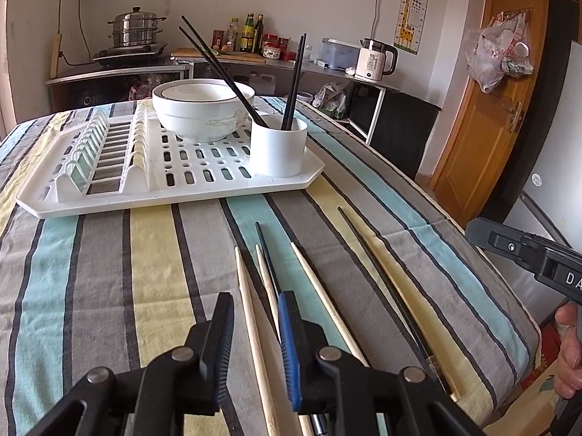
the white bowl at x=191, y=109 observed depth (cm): 32.6
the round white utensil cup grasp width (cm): 6.4
